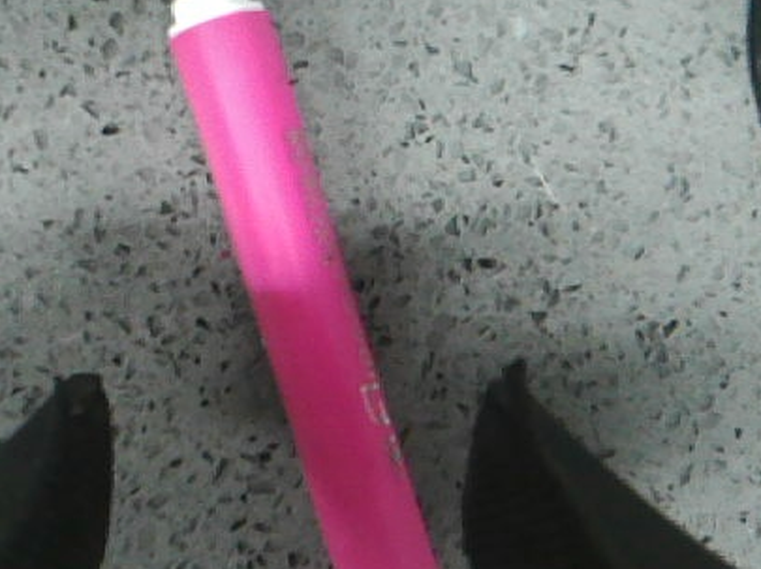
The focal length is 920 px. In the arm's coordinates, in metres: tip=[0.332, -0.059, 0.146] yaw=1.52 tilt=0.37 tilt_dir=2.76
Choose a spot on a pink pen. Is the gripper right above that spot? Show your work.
Pink pen: at (310, 331)
Where the gripper would land: (275, 400)
Gap right in the picture ~ 0.004 m
Gap up in the picture ~ 0.011 m
Picture right, in the arm's axes = (cos(yaw), sin(yaw)) = (cos(1.52), sin(1.52)) = (0.051, 0.999)
Picture up, in the arm's axes = (-sin(yaw), cos(yaw)) = (-0.999, 0.051)
Move = gap right * picture right + gap up * picture up = 0.004 * (0.051, 0.999) + 0.011 * (-0.999, 0.051) = (-0.011, 0.005) m
New position = tip + move = (0.332, -0.059) + (-0.011, 0.005) = (0.321, -0.054) m
Distance to move = sqrt((-0.011)**2 + 0.005**2) = 0.012 m
Lined up (within 0.02 m)? 0.012 < 0.02, so yes
